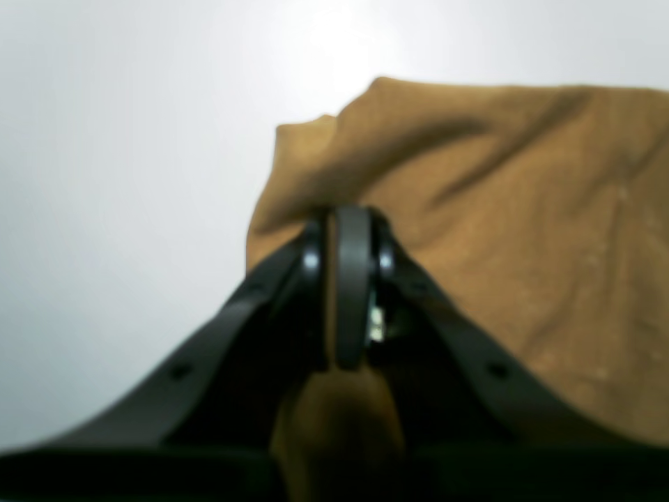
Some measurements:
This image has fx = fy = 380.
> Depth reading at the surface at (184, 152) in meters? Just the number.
0.123
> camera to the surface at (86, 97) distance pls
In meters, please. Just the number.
0.124
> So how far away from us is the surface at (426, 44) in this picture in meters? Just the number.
0.117
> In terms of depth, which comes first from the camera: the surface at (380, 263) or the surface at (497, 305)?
surface at (380, 263)
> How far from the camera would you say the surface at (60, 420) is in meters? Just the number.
0.144
